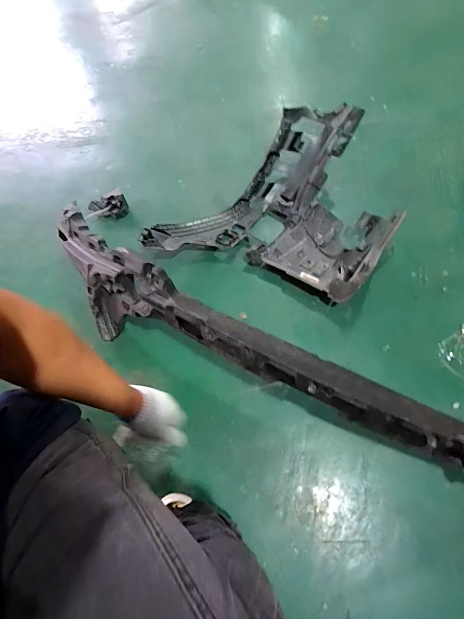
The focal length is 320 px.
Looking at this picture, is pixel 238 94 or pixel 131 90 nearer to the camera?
pixel 238 94

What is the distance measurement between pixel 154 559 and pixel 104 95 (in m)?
1.53

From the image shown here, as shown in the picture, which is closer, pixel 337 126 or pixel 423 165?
pixel 337 126

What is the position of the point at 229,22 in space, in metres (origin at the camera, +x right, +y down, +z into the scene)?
(-0.012, -1.232, 1.375)

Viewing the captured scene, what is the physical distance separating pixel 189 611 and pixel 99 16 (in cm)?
206.0

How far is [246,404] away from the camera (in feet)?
2.45

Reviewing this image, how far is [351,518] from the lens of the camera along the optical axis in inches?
25.12

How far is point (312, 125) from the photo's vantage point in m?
0.91

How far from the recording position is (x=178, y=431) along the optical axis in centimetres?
57.9

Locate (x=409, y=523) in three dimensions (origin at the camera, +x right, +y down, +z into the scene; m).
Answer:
(0.350, 0.422, 0.633)

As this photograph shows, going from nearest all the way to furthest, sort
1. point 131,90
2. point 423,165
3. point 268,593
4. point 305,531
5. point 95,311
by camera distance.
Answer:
1. point 268,593
2. point 305,531
3. point 95,311
4. point 423,165
5. point 131,90

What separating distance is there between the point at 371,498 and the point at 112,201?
1015 millimetres

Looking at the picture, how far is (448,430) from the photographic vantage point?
0.49 metres

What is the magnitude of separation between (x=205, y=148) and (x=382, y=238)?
2.146 ft

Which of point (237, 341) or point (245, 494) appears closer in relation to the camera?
point (237, 341)

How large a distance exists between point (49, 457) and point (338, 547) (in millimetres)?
576

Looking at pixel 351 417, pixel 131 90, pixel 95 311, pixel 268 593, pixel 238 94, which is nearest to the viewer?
pixel 268 593

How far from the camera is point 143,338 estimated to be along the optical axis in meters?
0.80

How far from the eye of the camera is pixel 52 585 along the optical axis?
24.2 centimetres

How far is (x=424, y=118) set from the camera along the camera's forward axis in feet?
3.57

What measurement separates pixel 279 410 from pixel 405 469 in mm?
278

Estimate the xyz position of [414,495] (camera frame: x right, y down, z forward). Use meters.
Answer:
(0.366, 0.373, 0.642)

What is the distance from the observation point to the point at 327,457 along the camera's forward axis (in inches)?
27.00
